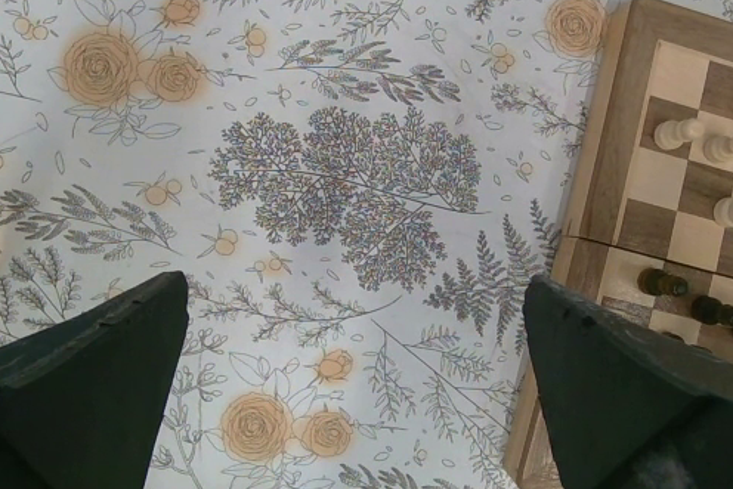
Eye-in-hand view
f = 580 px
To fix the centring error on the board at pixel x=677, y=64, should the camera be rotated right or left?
Right.
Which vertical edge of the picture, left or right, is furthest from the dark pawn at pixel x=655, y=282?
Left.
